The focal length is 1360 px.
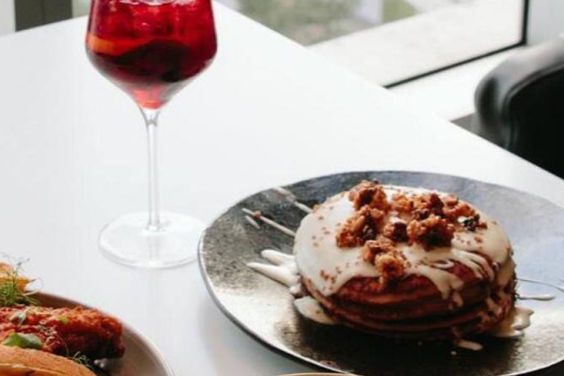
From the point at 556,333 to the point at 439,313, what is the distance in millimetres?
116

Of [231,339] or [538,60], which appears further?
[538,60]

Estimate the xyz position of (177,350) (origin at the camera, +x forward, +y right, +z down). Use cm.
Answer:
(129, -10, 16)

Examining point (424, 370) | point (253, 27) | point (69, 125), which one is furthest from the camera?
point (253, 27)

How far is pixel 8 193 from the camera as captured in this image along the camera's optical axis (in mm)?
1584

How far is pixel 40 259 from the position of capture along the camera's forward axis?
4.75 feet

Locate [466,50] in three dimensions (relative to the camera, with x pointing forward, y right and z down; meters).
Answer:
(3.48, 0.47, -0.35)

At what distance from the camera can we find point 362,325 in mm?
1269

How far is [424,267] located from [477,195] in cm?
28

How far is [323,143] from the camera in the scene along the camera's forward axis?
5.69ft

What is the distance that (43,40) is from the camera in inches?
78.9

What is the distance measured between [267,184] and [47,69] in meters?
0.45

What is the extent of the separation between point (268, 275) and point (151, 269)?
0.14 metres

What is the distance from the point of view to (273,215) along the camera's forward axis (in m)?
1.48

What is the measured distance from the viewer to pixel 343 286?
126 centimetres

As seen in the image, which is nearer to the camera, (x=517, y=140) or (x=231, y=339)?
(x=231, y=339)

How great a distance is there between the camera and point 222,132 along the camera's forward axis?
5.78ft

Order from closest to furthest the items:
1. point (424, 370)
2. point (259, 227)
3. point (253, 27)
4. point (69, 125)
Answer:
point (424, 370), point (259, 227), point (69, 125), point (253, 27)

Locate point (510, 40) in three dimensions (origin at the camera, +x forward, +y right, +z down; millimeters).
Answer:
(3524, 584, -377)

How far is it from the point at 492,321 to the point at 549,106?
1117 mm

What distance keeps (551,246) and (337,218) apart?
250 millimetres

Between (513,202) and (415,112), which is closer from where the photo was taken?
(513,202)

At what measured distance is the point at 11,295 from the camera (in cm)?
124
